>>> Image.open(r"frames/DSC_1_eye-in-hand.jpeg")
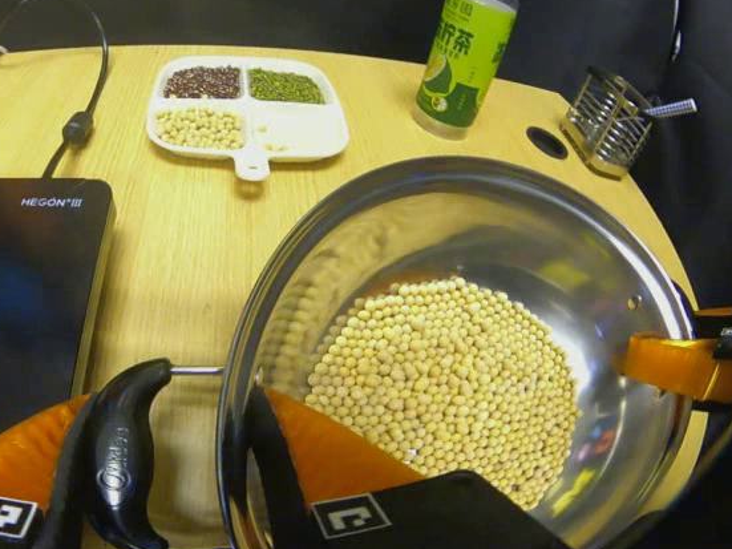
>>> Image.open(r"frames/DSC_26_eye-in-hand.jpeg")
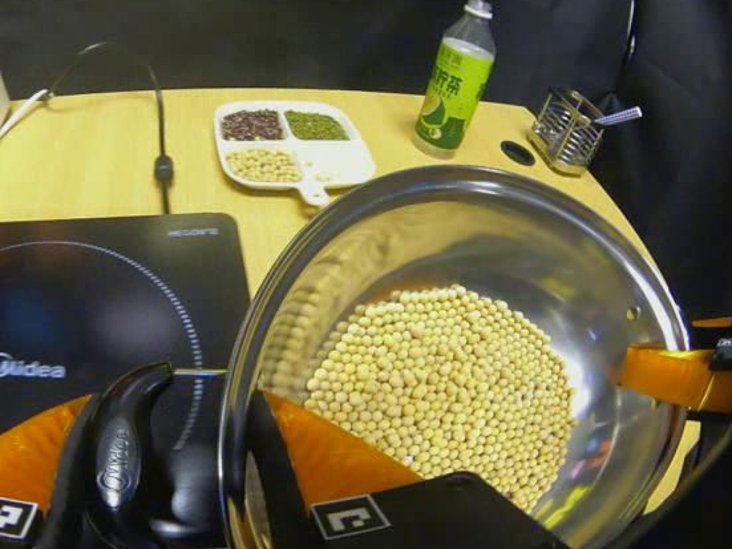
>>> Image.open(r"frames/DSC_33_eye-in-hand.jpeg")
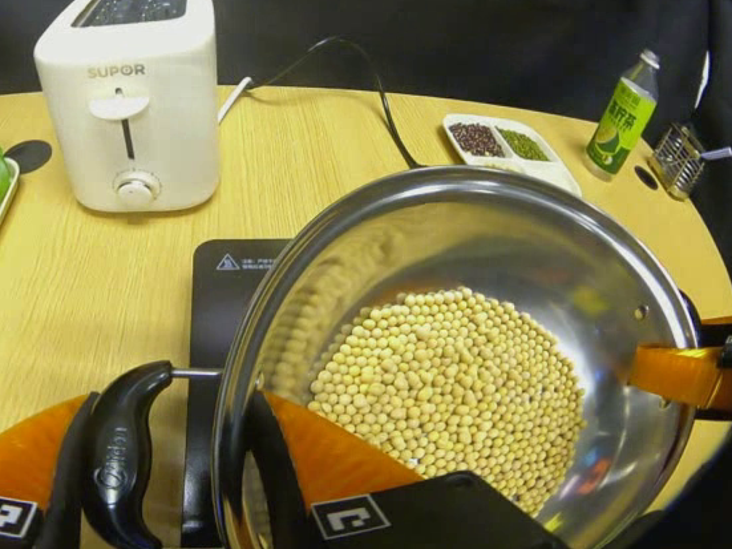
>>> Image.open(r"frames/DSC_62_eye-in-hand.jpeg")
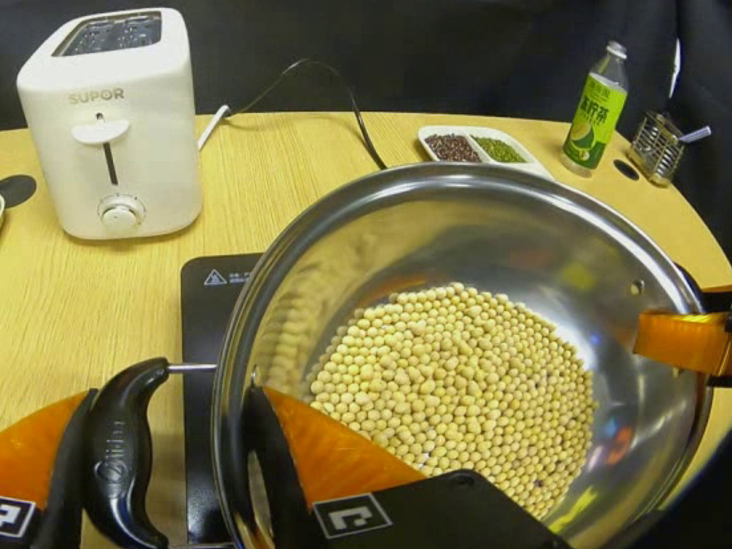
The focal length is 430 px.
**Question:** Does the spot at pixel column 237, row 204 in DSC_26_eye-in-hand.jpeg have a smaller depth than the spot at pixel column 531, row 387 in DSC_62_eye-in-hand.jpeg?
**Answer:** nope

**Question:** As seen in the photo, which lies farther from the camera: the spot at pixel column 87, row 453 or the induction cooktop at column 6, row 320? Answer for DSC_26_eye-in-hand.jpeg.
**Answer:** the induction cooktop at column 6, row 320

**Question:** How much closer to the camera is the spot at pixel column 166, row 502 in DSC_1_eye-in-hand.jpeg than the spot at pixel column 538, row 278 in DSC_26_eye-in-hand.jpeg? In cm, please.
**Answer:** 10.9 cm

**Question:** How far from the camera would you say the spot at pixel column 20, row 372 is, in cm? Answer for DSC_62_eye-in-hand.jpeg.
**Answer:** 19.2 cm

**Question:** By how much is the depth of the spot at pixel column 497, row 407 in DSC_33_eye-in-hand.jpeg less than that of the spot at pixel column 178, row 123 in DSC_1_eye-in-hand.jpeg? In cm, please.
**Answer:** 4.9 cm

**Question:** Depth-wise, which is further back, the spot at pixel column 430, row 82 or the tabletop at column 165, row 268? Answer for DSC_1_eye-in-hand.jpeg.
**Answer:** the spot at pixel column 430, row 82

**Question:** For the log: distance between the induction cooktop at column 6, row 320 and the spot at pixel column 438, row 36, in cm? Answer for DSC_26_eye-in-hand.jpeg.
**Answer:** 71.5 cm

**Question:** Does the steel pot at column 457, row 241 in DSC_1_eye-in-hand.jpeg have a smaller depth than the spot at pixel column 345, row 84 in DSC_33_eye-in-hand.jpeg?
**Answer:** yep

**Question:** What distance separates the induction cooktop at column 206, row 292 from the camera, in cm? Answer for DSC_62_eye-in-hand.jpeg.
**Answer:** 22.7 cm

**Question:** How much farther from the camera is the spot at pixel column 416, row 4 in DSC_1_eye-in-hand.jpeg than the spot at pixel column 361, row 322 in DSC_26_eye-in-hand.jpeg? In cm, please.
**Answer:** 23.8 cm

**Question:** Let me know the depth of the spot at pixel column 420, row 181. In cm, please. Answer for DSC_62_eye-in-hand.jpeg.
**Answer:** 20.1 cm

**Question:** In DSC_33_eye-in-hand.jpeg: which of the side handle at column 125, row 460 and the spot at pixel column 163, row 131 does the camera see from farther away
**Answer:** the spot at pixel column 163, row 131

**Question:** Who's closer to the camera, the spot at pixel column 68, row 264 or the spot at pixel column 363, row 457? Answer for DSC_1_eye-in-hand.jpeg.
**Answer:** the spot at pixel column 363, row 457

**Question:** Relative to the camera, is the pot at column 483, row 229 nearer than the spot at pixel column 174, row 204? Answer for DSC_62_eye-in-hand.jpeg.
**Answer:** yep

